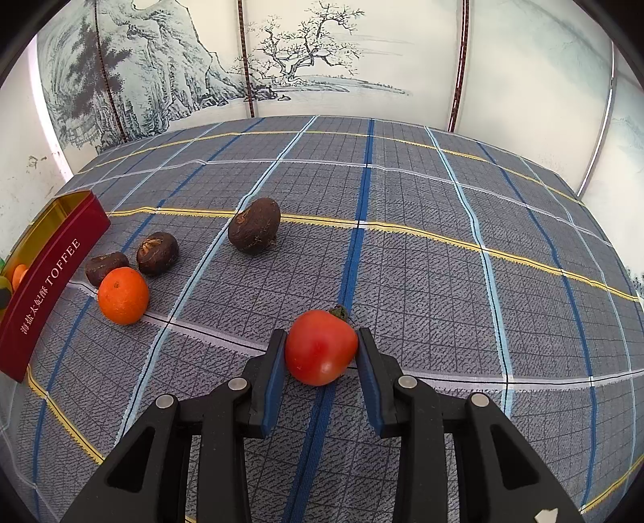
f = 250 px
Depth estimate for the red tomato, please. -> Close to 97 millimetres.
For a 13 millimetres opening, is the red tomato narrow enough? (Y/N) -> N
